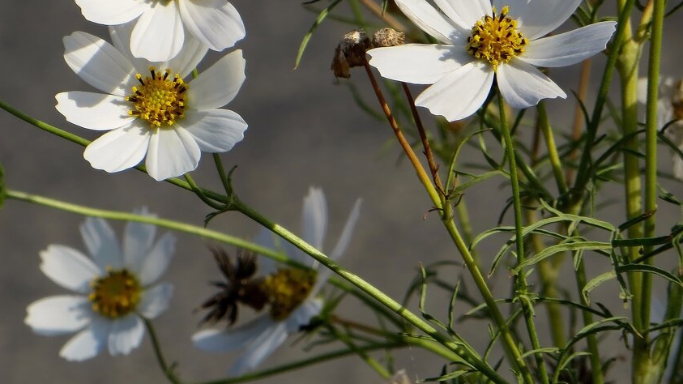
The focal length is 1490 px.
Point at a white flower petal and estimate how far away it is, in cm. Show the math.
Pixel: (417, 61)
Opposite edges: (369, 63), (472, 59)
Size in the image = √((472 - 369)² + (63 - 59)²) = 103 px
True size ≈ 2.6 cm
Depth = focal length · true size / size in the image = 1490 · 2.6 / 103 = 37.6 cm
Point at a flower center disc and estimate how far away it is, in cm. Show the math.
Pixel: (497, 39)
Opposite edges: (467, 47), (522, 34)
Size in the image = √((522 - 467)² + (47 - 34)²) = 57 px
True size ≈ 1.5 cm
Depth = focal length · true size / size in the image = 1490 · 1.5 / 57 = 39.2 cm
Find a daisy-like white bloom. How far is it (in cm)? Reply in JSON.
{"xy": [492, 27], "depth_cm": 38.1}
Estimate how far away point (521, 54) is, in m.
0.383
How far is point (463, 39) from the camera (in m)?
0.386
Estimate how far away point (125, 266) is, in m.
0.579
